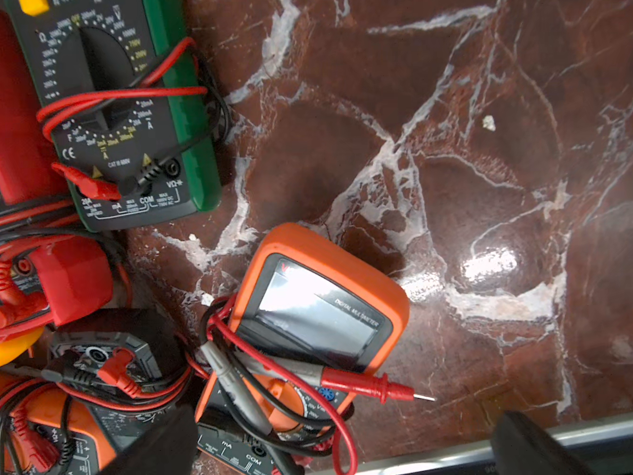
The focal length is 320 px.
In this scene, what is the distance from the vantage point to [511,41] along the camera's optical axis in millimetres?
142

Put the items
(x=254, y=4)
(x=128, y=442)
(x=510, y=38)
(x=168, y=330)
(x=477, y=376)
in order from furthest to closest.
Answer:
(x=128, y=442) → (x=168, y=330) → (x=477, y=376) → (x=254, y=4) → (x=510, y=38)

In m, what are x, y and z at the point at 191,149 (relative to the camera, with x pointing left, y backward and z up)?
(0.062, -0.166, 0.041)

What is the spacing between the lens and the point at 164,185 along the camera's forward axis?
170 millimetres

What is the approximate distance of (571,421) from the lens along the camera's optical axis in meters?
0.184

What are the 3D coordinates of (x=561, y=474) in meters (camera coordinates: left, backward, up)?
(-0.052, -0.063, -0.047)

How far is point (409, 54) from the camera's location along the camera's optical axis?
15.5 centimetres

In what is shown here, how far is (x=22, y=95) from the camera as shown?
184 mm

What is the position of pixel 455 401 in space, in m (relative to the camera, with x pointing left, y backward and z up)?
(-0.092, -0.201, -0.101)

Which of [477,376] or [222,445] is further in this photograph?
[222,445]

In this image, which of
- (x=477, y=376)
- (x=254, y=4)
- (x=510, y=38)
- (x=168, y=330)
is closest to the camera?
(x=510, y=38)

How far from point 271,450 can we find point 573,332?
0.179 meters

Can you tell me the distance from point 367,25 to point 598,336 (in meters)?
0.201

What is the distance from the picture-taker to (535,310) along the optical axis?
0.172 metres

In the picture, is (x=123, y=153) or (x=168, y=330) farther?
(x=168, y=330)

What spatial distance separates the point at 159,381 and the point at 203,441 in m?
0.052

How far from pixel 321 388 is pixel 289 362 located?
0.078 feet

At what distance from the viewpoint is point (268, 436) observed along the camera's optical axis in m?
0.168

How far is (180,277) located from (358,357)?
138 millimetres

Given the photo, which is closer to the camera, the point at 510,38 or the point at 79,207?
the point at 510,38

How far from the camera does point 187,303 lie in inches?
9.22

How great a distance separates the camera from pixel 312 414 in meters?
0.179

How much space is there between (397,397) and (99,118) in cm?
19.5
